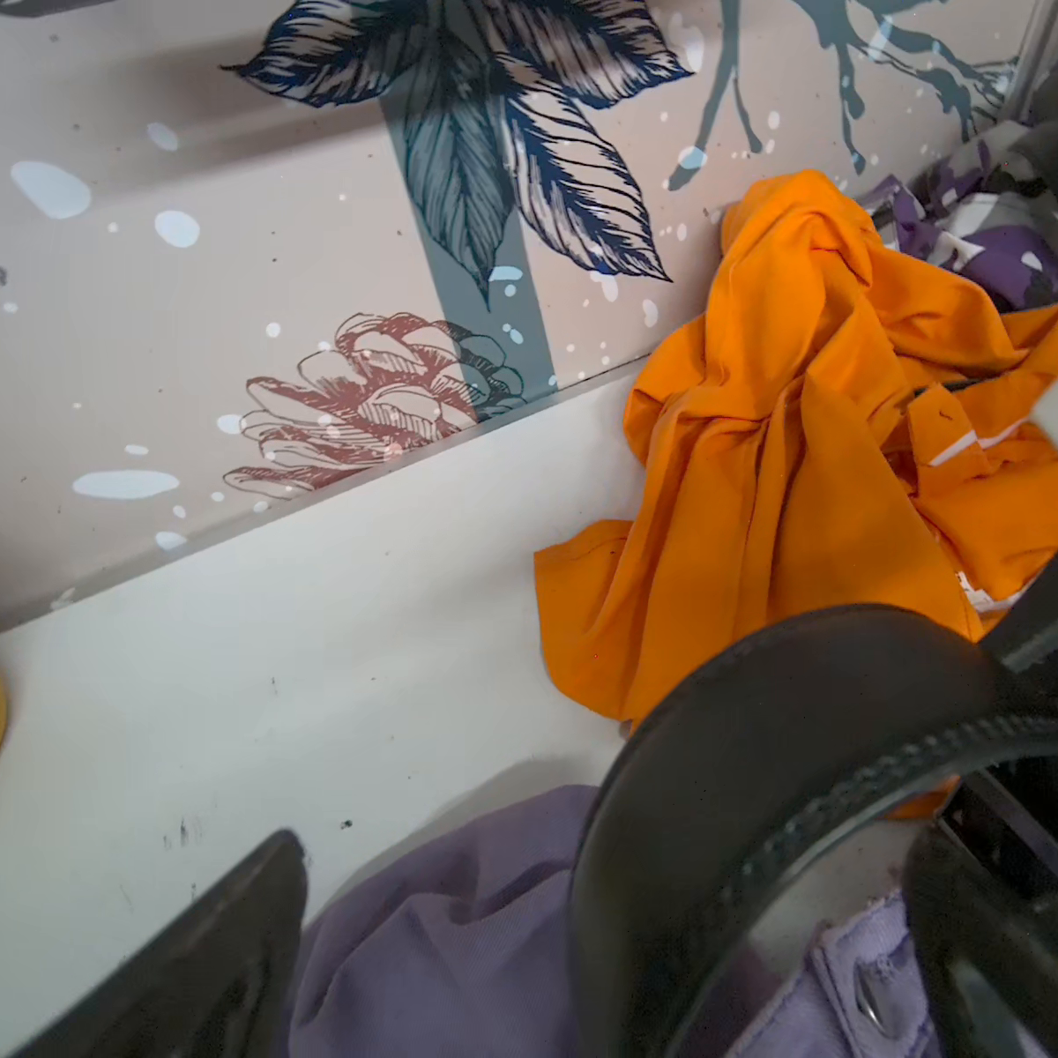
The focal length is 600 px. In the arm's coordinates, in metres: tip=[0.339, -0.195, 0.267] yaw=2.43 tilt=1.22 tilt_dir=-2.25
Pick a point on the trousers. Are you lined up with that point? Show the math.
Trousers: at (456, 935)
Going straight down, the gripper lands at: (641, 1019)
Error right in the picture ≈ -0.077 m
Error up in the picture ≈ 0.022 m
Picture right, in the arm's axes = (cos(yaw), sin(yaw)) = (cos(2.43), sin(2.43)) = (-0.757, 0.653)
Picture up, in the arm's axes = (-sin(yaw), cos(yaw)) = (-0.653, -0.757)
Move = error right × picture right + error up × picture up = -0.077 × (-0.757, 0.653) + 0.022 × (-0.653, -0.757) = (0.044, -0.067) m
New position = tip + move = (0.339, -0.195) + (0.044, -0.067) = (0.383, -0.262) m
Length of the move = √(0.044² + (-0.067)²) = 0.080 m
Lined up (within 0.02 m)? 0.080 ≥ 0.02, so no
